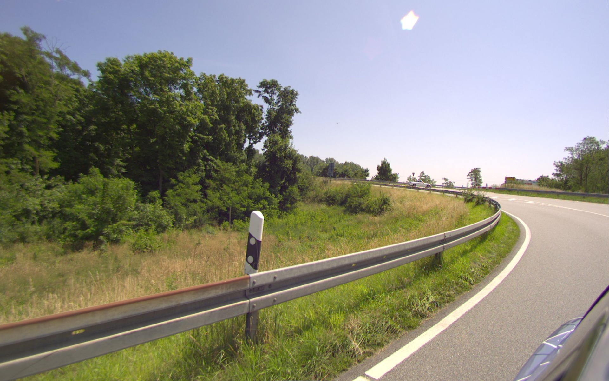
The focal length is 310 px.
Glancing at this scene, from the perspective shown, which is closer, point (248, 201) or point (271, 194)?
point (248, 201)

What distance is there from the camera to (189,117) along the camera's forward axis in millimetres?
28993

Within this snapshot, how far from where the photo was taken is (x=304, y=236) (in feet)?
90.6

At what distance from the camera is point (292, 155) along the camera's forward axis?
37.7 metres

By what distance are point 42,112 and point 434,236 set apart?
1246 inches

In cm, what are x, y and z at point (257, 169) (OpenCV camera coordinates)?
(-506, -196, 3721)

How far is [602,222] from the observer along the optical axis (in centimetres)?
1299

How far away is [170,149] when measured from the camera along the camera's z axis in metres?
30.5

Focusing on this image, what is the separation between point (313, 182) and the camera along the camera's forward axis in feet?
227

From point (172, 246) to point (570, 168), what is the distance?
161 ft

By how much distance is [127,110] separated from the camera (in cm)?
3000

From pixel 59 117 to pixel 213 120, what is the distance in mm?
14972

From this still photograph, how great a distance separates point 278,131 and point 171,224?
62.8 feet

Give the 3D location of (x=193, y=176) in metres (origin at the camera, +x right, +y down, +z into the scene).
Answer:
(-11.02, -1.07, 32.47)

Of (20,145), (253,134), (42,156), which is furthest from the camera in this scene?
(253,134)

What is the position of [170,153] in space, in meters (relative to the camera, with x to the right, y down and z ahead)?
(-12.73, -3.10, 30.76)

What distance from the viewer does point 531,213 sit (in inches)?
674

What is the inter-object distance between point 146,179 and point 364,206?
28.1 meters

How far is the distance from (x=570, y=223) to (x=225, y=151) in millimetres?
33279

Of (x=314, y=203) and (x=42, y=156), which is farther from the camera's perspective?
(x=314, y=203)

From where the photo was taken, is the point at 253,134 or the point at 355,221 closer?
the point at 355,221

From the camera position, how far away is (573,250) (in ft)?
25.2

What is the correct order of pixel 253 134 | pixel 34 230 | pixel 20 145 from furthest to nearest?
pixel 253 134 > pixel 20 145 > pixel 34 230
